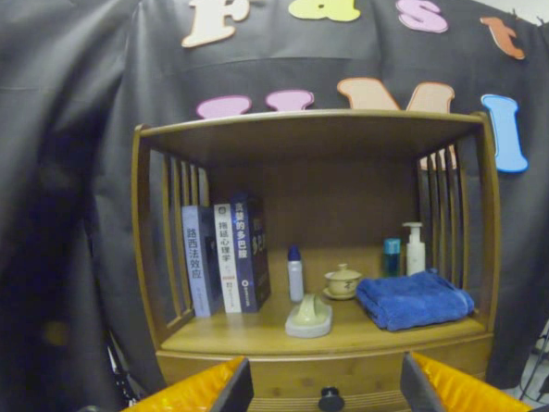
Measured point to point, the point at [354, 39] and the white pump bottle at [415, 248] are 753 mm apart.
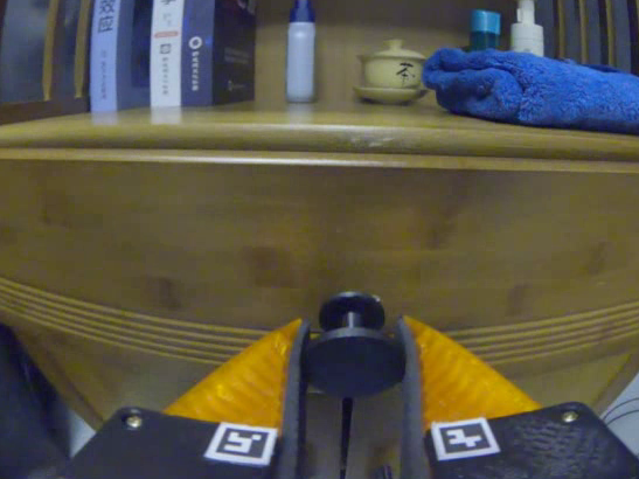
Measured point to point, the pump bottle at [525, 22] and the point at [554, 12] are 55 mm apart.
